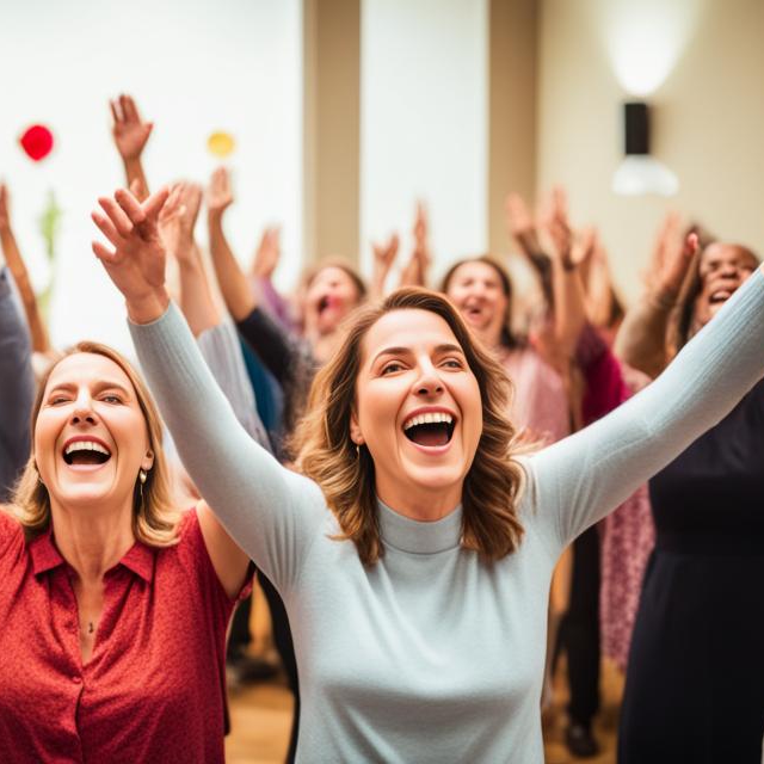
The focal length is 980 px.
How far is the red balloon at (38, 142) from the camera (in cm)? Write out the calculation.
Endpoints: (36, 122), (36, 163)
Real size ≈ 17.7 cm
Apparent size = 163 - 122 = 41 px
Distance from the camera = focal length × real size / apparent size = 980 × 17.7 / 41 = 423.1 cm
